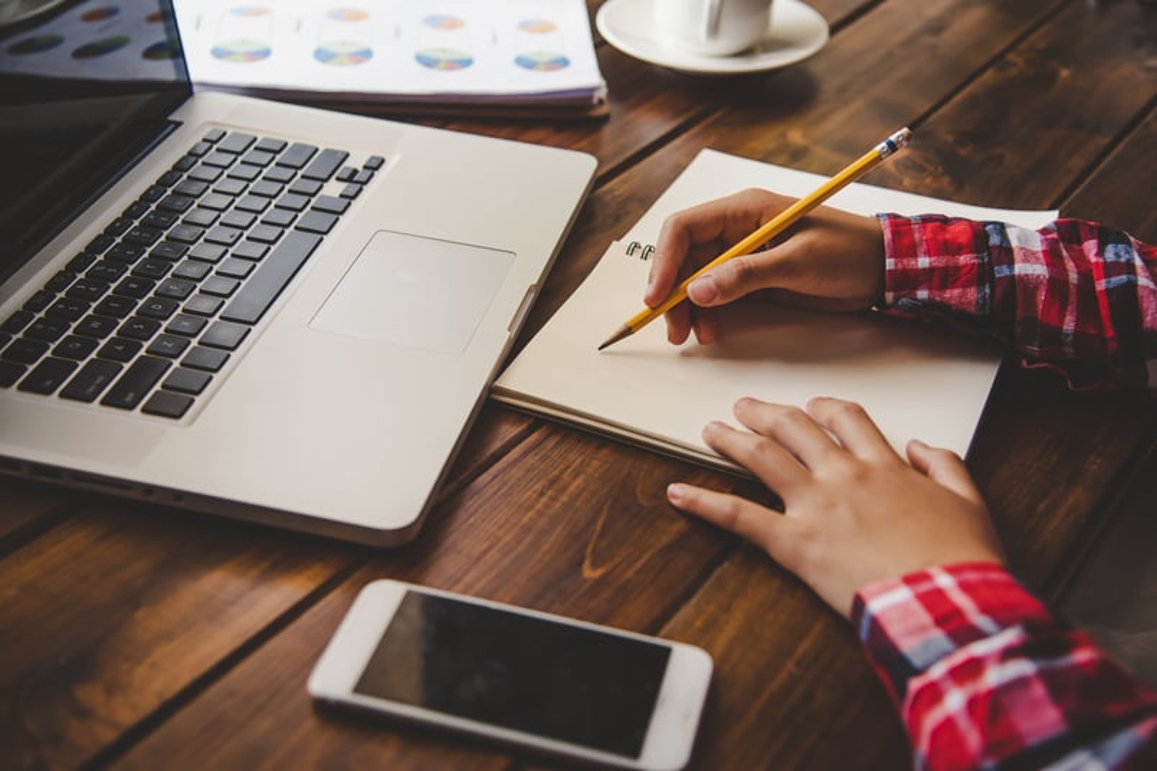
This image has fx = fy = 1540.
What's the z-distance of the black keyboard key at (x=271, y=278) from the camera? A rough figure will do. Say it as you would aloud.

Seventy-two centimetres.

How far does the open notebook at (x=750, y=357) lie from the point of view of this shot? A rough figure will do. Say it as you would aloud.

Seventy-two centimetres.

